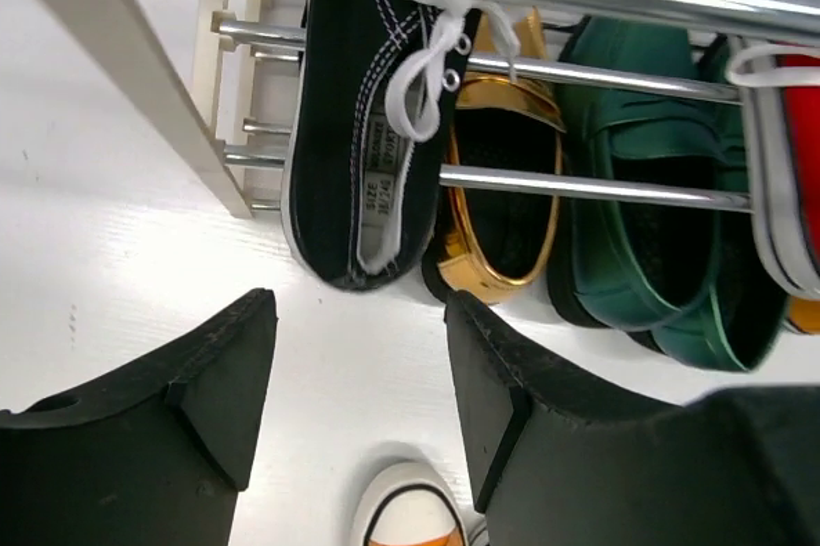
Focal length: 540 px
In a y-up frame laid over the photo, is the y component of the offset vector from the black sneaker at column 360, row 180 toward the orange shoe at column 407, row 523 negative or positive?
negative
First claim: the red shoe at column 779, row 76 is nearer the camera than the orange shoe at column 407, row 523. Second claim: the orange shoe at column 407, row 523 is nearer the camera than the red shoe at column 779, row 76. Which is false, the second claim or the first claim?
the second claim
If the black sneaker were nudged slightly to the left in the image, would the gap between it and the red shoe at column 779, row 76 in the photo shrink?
no
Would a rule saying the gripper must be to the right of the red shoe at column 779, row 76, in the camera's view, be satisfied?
no
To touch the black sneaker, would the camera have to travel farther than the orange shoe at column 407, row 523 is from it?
no
